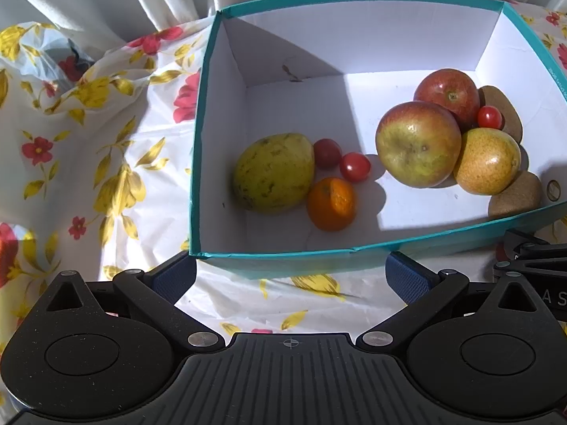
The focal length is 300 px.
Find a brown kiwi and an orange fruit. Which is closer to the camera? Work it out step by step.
Brown kiwi: pixel (492, 96), depth ≈ 23.8 cm
Orange fruit: pixel (332, 196), depth ≈ 21.6 cm
Depths: 21.6 < 23.8
Closer: orange fruit
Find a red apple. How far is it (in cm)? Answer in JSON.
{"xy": [417, 137], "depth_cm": 19.7}
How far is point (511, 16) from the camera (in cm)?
19.5
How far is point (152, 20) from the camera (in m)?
0.35
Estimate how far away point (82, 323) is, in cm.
5.5
